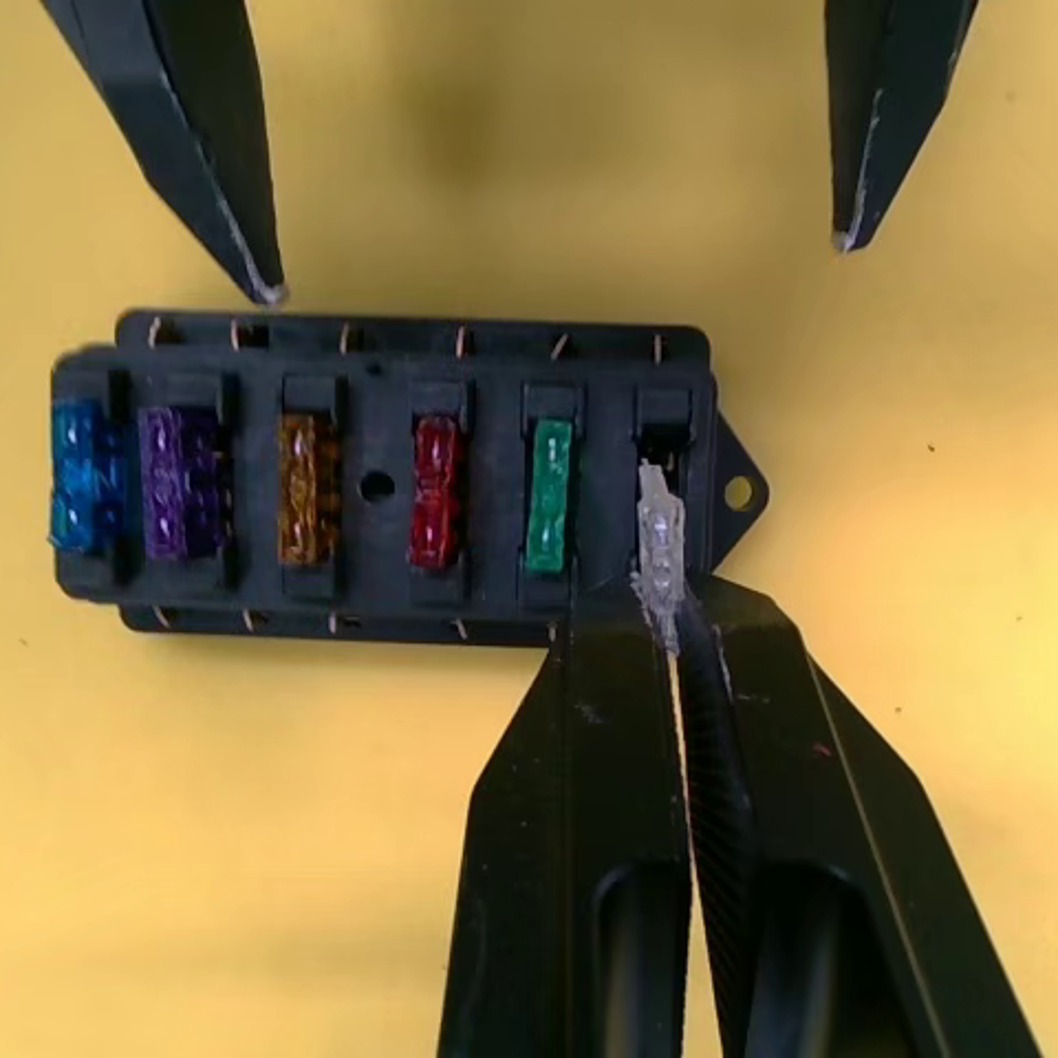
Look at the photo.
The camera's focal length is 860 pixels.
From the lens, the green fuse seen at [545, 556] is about 122 mm away.
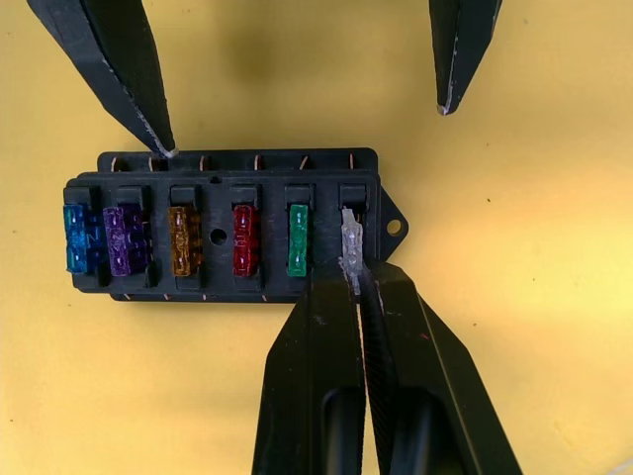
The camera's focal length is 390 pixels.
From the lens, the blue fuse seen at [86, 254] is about 116 mm away.
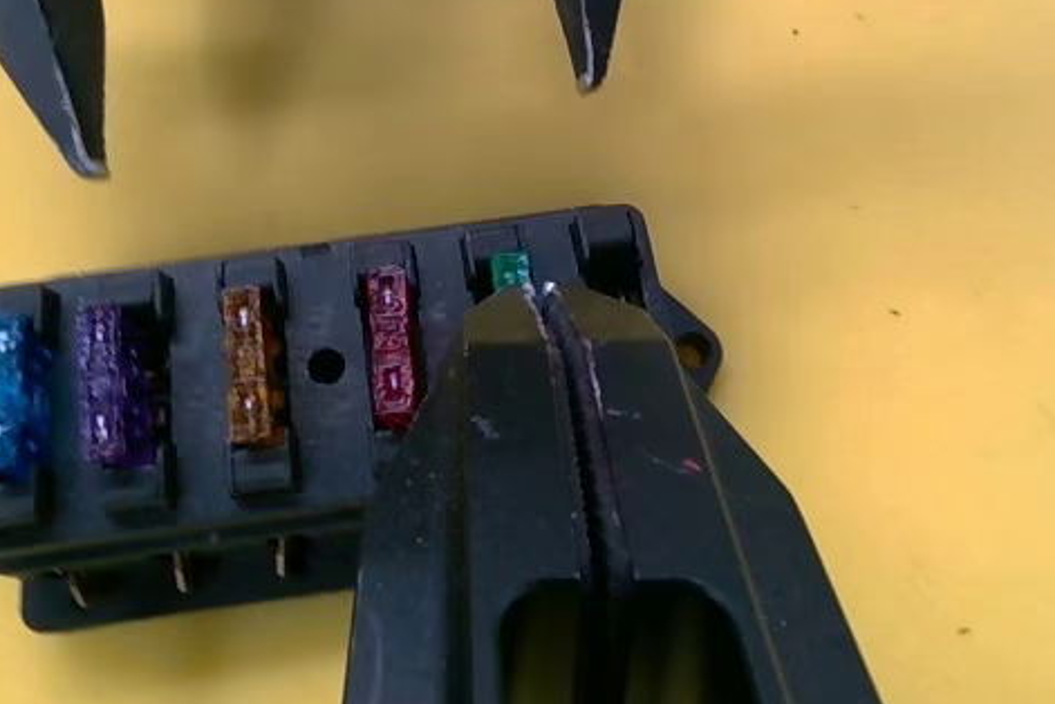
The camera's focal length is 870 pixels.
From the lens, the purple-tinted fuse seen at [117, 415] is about 112 mm away.
